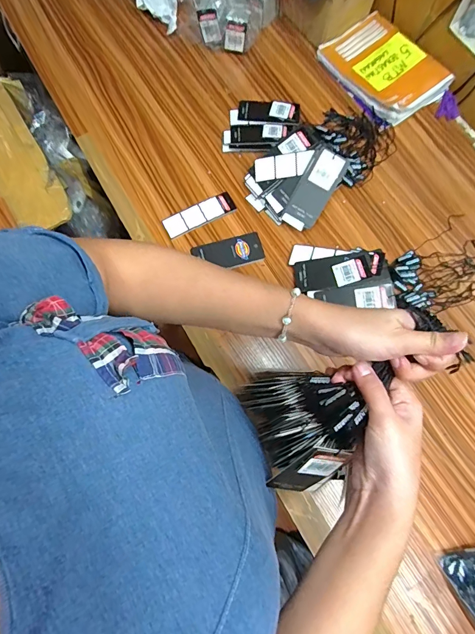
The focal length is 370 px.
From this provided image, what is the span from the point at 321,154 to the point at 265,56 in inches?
11.83

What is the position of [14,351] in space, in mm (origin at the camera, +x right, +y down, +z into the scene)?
(-109, 17, 177)

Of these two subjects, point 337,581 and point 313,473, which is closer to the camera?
point 337,581

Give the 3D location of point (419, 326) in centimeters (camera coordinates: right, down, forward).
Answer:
(14.7, 0.8, 30.0)

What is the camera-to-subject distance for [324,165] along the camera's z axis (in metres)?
0.564

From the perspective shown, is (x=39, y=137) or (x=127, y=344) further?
(x=39, y=137)

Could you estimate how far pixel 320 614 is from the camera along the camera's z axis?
275mm

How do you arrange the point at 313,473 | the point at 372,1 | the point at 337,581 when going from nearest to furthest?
the point at 337,581
the point at 313,473
the point at 372,1

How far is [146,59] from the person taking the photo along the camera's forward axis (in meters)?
0.733

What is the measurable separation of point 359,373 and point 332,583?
165 millimetres

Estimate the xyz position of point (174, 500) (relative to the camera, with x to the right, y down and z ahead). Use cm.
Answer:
(-3.5, 10.2, 20.0)

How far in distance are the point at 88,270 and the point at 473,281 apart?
22.16 inches

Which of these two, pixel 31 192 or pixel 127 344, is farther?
pixel 31 192

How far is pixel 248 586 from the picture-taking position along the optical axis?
202 mm

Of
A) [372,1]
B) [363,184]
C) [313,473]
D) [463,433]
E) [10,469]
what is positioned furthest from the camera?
[372,1]

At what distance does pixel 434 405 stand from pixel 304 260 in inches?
11.14

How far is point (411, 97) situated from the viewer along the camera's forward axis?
659 mm

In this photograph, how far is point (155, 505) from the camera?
189mm

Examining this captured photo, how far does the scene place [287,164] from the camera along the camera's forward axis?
0.585 m

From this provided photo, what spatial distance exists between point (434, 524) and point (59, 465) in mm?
508

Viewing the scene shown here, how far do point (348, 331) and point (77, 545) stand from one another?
0.230m

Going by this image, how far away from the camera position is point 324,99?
0.689 meters

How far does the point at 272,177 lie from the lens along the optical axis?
59.4 cm
